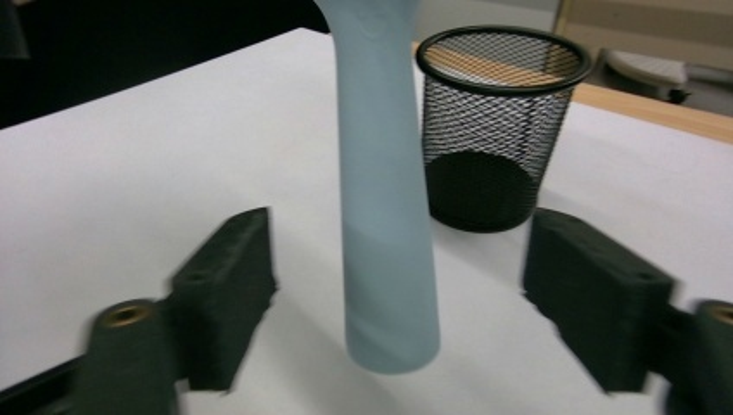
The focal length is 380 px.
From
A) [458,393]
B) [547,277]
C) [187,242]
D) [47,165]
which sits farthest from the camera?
[47,165]

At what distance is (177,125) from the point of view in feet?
1.21

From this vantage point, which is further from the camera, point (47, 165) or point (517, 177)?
point (47, 165)

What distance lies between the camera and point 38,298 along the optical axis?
0.22 metres

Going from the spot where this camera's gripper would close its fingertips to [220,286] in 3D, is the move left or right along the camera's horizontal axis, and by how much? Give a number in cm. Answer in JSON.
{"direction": "left", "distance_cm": 3.4}

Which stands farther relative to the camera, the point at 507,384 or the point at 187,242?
the point at 187,242

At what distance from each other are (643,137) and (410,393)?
11.25 inches

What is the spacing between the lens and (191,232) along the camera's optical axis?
25.4cm

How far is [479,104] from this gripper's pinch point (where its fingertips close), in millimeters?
102

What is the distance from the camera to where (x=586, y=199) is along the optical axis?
25.5 centimetres

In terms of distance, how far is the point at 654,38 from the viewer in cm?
111.3

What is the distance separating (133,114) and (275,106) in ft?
0.49

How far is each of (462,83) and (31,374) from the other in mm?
253

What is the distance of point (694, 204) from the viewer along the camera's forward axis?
0.24 meters

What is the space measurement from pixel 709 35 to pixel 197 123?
1350 millimetres

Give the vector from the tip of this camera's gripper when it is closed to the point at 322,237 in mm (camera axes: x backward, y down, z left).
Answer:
(-131, 13, 37)

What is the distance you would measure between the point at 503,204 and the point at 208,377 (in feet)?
0.65

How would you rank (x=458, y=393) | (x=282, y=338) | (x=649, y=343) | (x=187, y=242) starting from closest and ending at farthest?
(x=649, y=343)
(x=458, y=393)
(x=282, y=338)
(x=187, y=242)

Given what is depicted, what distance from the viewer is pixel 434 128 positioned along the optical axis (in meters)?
0.21

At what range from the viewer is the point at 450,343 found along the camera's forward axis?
18.4 centimetres

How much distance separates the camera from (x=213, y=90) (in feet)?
1.39

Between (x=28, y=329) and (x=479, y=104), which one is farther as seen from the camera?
(x=28, y=329)

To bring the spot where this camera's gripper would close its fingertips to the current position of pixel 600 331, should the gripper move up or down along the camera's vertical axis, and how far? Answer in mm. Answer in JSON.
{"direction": "down", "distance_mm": 18}

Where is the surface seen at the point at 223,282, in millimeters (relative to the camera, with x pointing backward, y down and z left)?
(-66, 13, 25)

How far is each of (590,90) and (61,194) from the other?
514mm

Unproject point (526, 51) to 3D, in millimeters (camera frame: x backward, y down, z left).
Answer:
(-222, -93, -95)

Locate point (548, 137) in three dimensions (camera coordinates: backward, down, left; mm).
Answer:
(-200, -37, -98)
